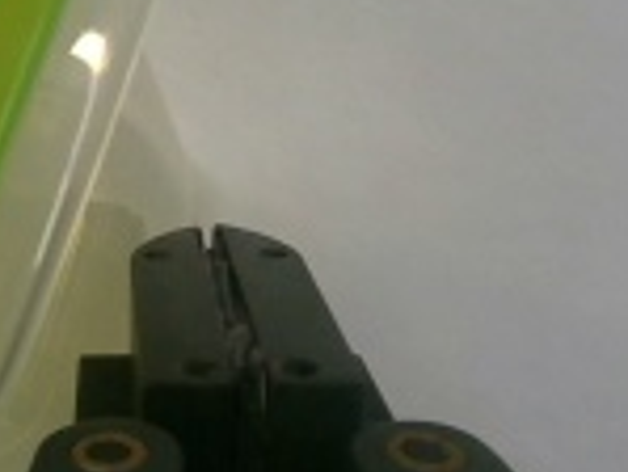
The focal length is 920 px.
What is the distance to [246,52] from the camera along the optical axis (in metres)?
0.139

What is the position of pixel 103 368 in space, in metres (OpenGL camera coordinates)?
(-0.020, -0.013, -0.085)

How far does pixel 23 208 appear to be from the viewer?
125mm

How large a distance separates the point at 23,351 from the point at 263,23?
0.061 metres

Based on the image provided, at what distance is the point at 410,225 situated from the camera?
0.409 ft

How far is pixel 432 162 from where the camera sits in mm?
127

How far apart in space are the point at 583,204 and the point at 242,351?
57 millimetres

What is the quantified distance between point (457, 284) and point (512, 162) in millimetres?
18

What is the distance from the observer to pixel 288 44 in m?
0.138

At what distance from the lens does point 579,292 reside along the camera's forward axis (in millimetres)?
118

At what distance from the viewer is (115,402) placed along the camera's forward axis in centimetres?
8.2

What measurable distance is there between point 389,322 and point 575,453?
0.026 m

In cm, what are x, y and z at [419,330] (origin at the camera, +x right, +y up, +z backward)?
(1.2, -1.2, -12.0)

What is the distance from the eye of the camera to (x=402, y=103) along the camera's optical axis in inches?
5.16

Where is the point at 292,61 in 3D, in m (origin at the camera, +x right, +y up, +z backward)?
(-0.004, 0.026, -0.136)

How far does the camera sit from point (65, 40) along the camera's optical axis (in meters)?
0.138

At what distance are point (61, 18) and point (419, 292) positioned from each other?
7.0 centimetres

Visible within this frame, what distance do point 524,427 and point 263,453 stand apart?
0.047 m
